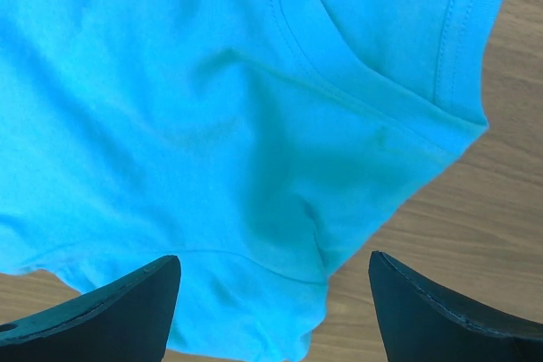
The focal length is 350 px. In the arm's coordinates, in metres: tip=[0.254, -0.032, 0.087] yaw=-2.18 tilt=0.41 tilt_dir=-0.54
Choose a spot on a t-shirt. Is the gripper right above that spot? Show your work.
T-shirt: at (243, 138)
Where the gripper would land: (280, 203)
Offset right in the picture ≈ -0.018 m
Offset up in the picture ≈ 0.038 m
Picture right, in the arm's axes = (cos(yaw), sin(yaw)) = (cos(-2.18), sin(-2.18)) = (-0.572, -0.820)
Picture up, in the arm's axes = (-sin(yaw), cos(yaw)) = (0.820, -0.572)
Move = offset right × picture right + offset up × picture up = -0.018 × (-0.572, -0.820) + 0.038 × (0.820, -0.572) = (0.041, -0.007) m
Goal = tip + move = (0.254, -0.032) + (0.041, -0.007) = (0.295, -0.039) m
Distance to move = √(0.041² + (-0.007)²) = 0.042 m
Lined up (within 0.02 m)? 0.042 ≥ 0.02, so no
